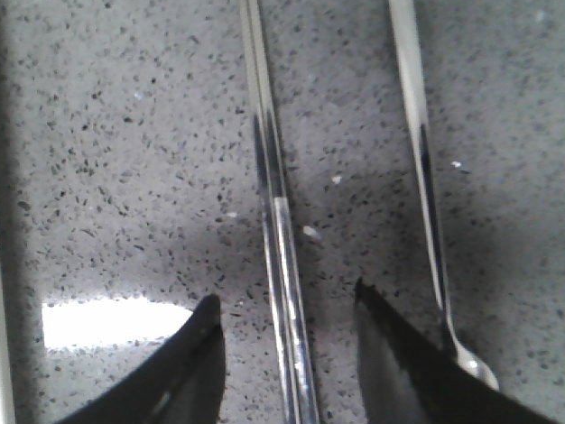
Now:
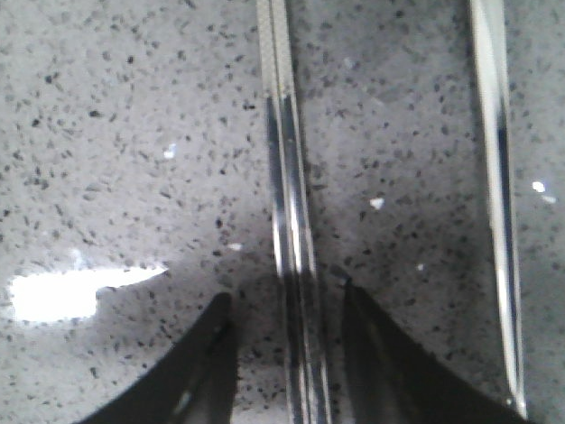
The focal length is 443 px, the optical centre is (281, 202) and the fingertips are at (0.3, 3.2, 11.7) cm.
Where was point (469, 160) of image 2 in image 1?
[402, 145]
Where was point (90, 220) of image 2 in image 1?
[125, 197]
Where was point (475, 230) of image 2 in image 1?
[410, 197]
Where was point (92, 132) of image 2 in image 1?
[126, 133]
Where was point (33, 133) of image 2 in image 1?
[83, 135]
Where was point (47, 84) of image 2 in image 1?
[93, 99]
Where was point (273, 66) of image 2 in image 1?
[256, 83]
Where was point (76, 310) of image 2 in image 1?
[113, 266]
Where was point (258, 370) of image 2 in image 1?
[251, 308]
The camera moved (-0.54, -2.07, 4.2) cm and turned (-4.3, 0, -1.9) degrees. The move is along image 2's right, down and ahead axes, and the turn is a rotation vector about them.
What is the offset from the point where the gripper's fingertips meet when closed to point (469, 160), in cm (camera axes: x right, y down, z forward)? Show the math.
In image 1: (402, 145)
Lens distortion: small
Corrected for the turn = (402, 145) rotated by (4.3, 0, 1.9) degrees = (406, 115)
Parallax in x = 406 - 469 = -63 px
Pixels from centre = 406 - 281 = 125 px
Depth = (focal length * move right - pixels from centre * move ahead) / parallax = (443 * (-0.54) - 125 * 4.2) / (-63) = (-239.22 - 525) / (-63) = -764.22 / (-63) = 12.1 cm
Right of the camera = (x - centre x) * depth / focal length = (469 - 281) * 12.1 / 443 = 5.1 cm
Down from the camera = (y - centre y) * depth / focal length = (160 - 202) * 12.1 / 443 = -1.1 cm
From the fingertips = (right, down, depth) - fingertips = (5.1, -1.1, 12.1) - (0.3, 3.2, 11.7) = (4.8, -4.3, 0.4) cm
Would closing now pinch that exact spot? no
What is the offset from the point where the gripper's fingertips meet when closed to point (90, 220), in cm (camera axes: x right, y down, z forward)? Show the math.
In image 1: (125, 197)
Lens distortion: small
Corrected for the turn = (125, 197) rotated by (4.3, 0, 1.9) degrees = (125, 158)
Parallax in y = 158 - 220 = -62 px
Pixels from centre = 158 - 202 = -44 px
Depth = (focal length * move down - pixels from centre * move ahead) / parallax = (443 * (-2.07) - (-44) * 4.2) / (-62) = (-917.01 - (-184.8)) / (-62) = -732.21 / (-62) = 11.8 cm
Right of the camera = (x - centre x) * depth / focal length = (90 - 281) * 11.8 / 443 = -5.1 cm
Down from the camera = (y - centre y) * depth / focal length = (220 - 202) * 11.8 / 443 = 0.5 cm
From the fingertips = (right, down, depth) - fingertips = (-5.1, 0.5, 11.8) - (0.3, 3.2, 11.7) = (-5.4, -2.7, 0.1) cm
Would closing now pinch that exact spot? no
